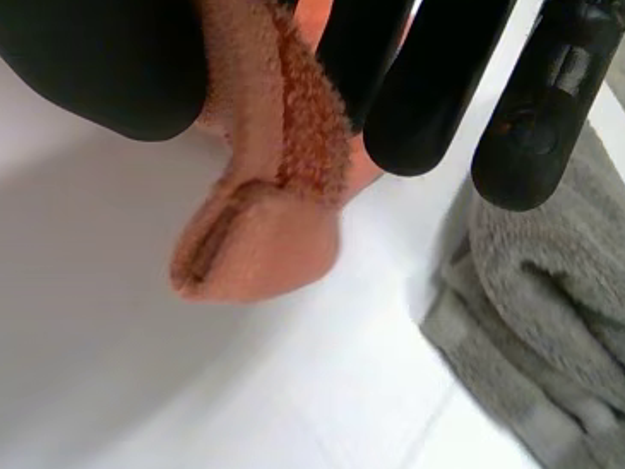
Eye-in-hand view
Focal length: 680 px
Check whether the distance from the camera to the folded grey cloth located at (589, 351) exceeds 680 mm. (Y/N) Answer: N
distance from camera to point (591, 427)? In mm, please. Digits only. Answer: 327
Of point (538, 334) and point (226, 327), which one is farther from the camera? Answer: point (538, 334)
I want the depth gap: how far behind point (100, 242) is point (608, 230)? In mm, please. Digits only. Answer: 102
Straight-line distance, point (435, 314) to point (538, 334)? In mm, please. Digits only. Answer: 46
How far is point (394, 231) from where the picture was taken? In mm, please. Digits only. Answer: 344
